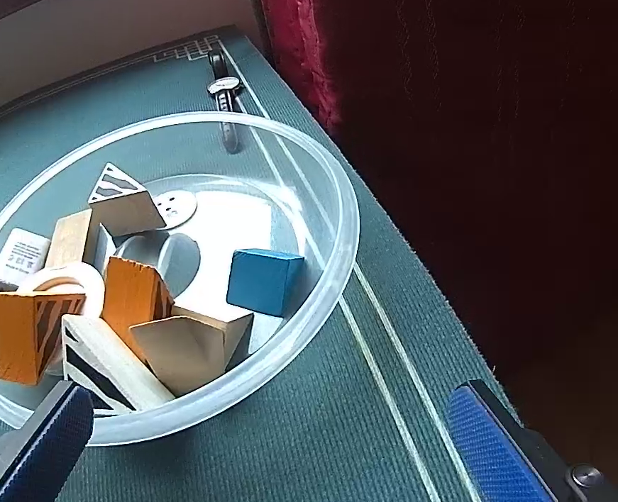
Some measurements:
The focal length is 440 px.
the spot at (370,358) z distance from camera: 18.9 cm
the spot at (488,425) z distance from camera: 9.0 cm
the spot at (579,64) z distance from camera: 37.3 cm
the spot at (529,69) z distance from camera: 36.2 cm
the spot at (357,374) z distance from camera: 18.4 cm
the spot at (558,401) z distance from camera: 71.8 cm
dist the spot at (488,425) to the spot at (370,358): 10.0 cm
